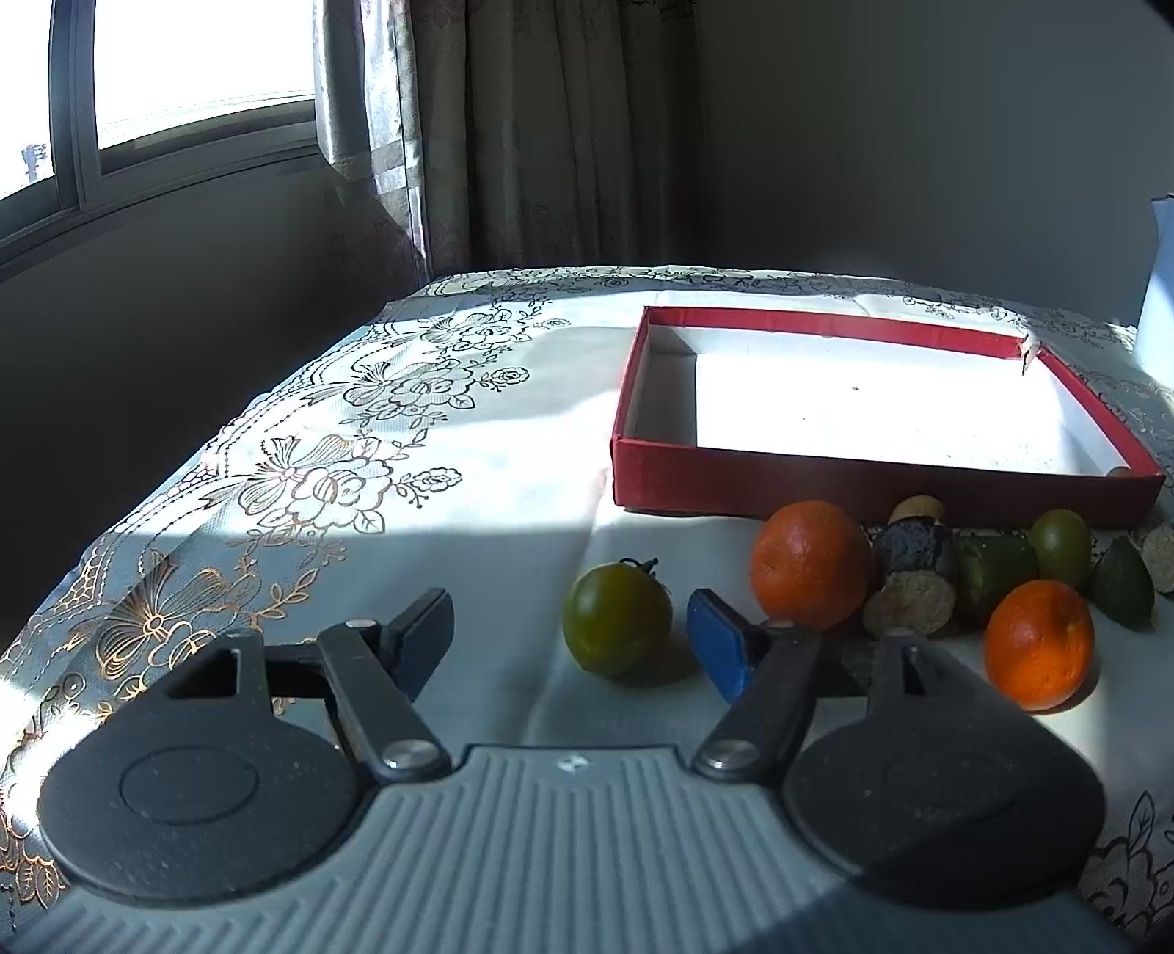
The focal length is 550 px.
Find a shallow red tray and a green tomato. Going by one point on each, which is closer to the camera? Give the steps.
Shallow red tray: at (866, 483), depth ≈ 19.5 cm
Green tomato: at (616, 627), depth ≈ 15.2 cm
Depths: 15.2 < 19.5
Closer: green tomato
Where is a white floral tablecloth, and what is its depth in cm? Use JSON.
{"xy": [382, 410], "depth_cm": 33.0}
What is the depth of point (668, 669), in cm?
16.3
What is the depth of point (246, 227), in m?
0.599
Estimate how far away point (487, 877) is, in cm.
4.1
